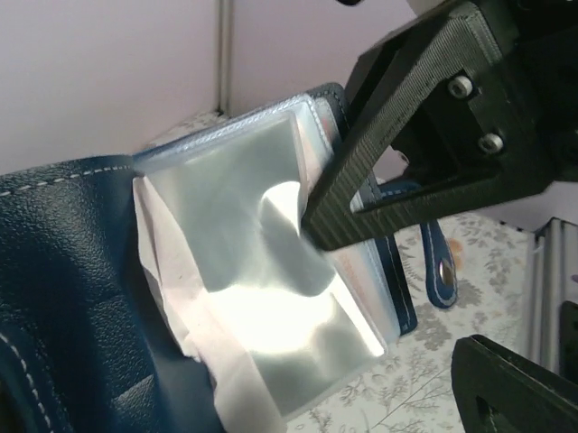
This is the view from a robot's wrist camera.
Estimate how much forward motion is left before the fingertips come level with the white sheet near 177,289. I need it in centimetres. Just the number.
1.7
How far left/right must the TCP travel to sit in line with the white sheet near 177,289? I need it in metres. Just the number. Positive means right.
-0.026
